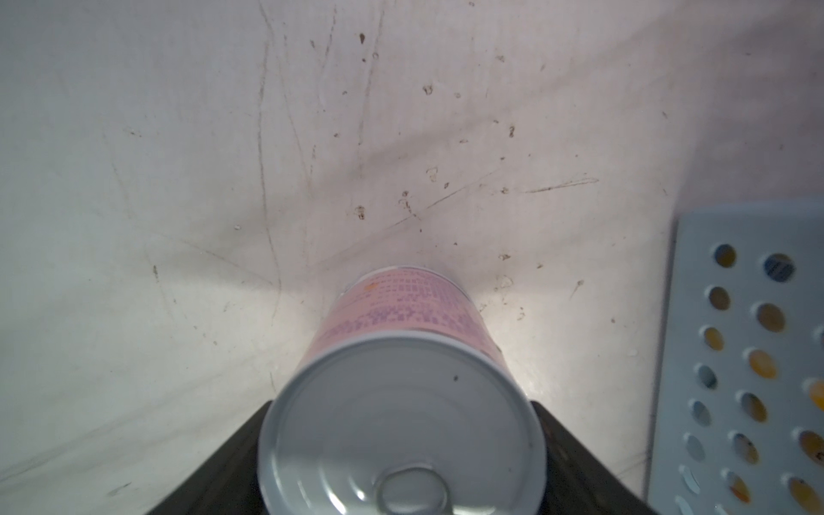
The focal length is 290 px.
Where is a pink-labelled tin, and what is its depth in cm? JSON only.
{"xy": [401, 426], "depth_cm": 7.4}
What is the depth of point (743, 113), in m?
0.114
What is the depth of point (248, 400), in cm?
14.1
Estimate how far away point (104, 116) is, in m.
0.117
